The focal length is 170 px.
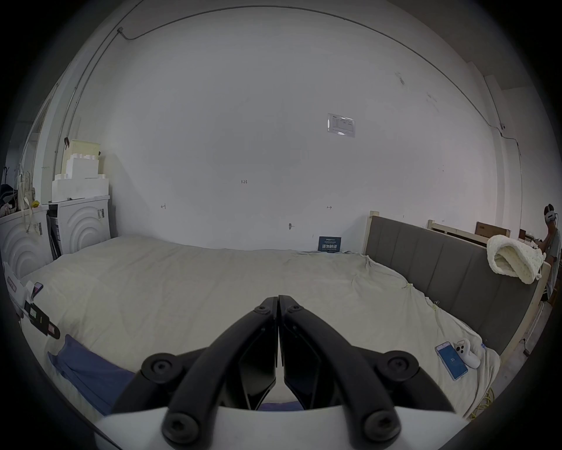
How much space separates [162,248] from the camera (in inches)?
36.33

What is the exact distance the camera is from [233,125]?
101.6 cm

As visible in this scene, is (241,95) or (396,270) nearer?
(396,270)

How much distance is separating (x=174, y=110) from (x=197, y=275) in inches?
49.92

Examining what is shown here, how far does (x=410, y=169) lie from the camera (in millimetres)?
1155

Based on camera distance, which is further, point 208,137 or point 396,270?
point 208,137

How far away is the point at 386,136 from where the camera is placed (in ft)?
3.584

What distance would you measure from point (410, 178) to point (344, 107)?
85.3 centimetres

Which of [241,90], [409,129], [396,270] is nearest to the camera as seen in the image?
[396,270]

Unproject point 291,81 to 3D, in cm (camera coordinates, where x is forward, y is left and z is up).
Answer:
(96.7, -8.2, 110.9)

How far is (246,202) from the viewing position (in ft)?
3.687

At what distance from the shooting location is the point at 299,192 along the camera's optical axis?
1137 millimetres

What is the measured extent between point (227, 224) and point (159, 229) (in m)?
0.594

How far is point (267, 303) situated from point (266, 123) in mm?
1210

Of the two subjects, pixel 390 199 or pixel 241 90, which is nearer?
pixel 241 90

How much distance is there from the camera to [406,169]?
1154 mm

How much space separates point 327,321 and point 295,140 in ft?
3.561

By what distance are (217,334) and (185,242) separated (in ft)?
3.120

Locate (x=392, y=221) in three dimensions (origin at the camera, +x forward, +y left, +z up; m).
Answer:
(0.868, -0.671, 0.023)

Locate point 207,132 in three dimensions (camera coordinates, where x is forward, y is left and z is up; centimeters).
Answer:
(101.0, 53.1, 67.4)

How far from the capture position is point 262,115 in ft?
3.339

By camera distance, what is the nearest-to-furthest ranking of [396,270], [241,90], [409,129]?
[396,270] < [241,90] < [409,129]

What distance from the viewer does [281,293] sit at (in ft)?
2.051
